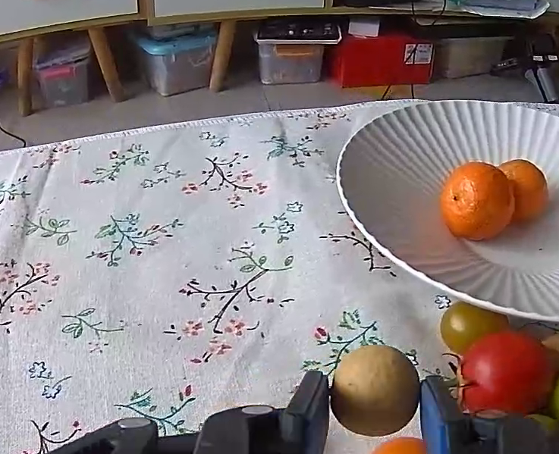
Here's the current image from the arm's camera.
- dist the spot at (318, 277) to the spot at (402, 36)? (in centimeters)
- approx 108.2 cm
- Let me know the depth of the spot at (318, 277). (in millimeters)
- It's about 283 mm away.
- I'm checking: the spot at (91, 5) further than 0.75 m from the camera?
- yes
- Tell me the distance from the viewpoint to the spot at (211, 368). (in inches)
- Maybe 9.4 in.
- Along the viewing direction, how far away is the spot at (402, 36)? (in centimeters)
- It's 122.8 cm away.
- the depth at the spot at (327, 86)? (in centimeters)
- That's 128.2 cm.
